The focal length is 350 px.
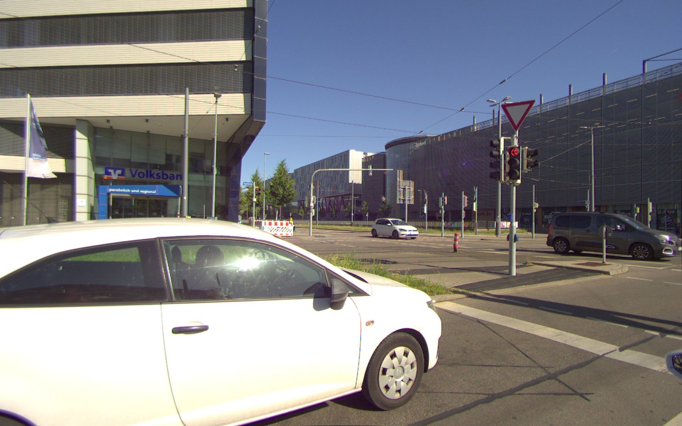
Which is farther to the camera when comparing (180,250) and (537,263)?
(537,263)

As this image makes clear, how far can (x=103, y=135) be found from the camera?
96.4ft

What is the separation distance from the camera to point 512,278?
8.21 m

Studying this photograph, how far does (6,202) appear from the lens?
97.3 feet

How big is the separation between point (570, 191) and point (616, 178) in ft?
23.4

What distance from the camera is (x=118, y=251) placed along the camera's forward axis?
2092mm

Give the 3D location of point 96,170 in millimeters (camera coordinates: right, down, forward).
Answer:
(-20499, -3629, 29024)

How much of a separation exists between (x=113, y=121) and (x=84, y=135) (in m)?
2.25

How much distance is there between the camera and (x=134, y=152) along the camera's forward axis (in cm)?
3026

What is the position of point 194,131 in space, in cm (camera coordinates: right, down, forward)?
(-1301, -708, 3061)

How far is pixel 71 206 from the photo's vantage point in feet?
94.9

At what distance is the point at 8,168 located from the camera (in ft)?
93.1

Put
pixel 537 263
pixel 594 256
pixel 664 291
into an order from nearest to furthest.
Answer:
pixel 664 291
pixel 537 263
pixel 594 256

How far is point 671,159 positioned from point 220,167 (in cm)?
6064

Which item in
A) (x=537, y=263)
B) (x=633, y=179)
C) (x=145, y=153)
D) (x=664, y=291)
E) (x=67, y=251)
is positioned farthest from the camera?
(x=633, y=179)

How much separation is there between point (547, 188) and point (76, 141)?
2751 inches

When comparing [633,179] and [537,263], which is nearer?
[537,263]

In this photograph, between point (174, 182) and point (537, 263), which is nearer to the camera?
point (537, 263)

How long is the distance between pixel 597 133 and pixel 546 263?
60.7 meters

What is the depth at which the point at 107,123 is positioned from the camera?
93.3 feet

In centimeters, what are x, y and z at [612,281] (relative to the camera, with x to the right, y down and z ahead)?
(623, 146, 809)

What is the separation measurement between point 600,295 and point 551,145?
71.3 m

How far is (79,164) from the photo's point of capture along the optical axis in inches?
1055
